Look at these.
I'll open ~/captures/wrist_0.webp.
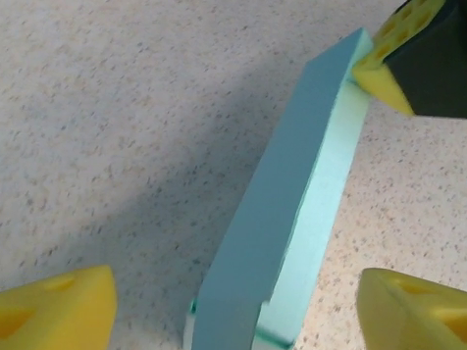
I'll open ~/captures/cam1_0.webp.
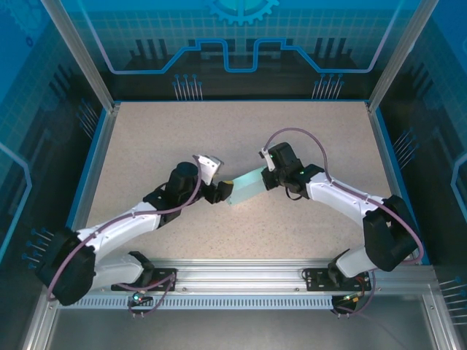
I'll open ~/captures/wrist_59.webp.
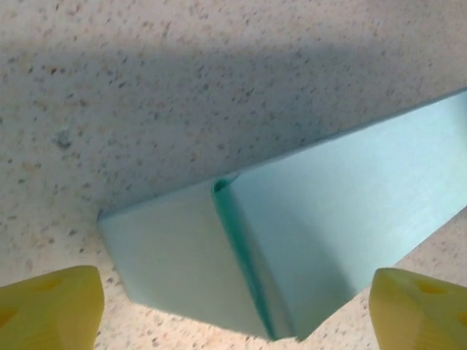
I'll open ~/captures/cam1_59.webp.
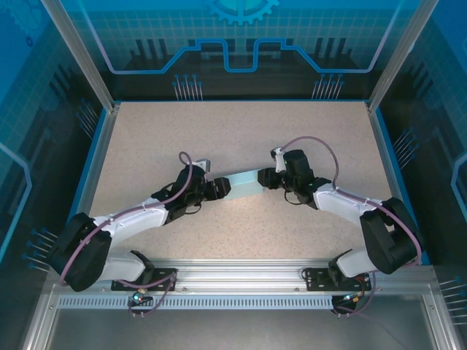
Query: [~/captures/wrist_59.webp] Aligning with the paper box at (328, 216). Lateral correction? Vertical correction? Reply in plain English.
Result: In the wrist camera view, aligning the jaws with the paper box at (328, 216) takes a move of 2.5 cm to the right and 0.8 cm up.
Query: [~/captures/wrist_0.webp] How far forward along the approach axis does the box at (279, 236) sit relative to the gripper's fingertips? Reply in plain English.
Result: The forward distance from the fingertips along the approach axis to the box at (279, 236) is 4.9 cm.
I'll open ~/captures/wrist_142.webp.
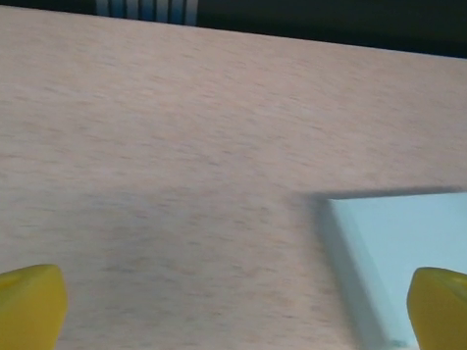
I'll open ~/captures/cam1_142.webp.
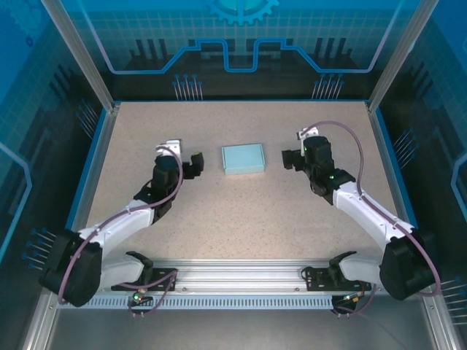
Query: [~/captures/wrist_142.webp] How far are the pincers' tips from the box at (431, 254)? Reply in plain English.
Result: The box at (431, 254) lies roughly 22.5 cm from the fingertips.
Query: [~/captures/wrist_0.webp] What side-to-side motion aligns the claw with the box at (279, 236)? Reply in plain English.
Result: The left/right displacement of the box at (279, 236) relative to the tool tip is 1.7 cm to the right.
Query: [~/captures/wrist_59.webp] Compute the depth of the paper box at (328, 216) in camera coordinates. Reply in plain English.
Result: Measured from the camera, the paper box at (328, 216) is 10.4 cm away.
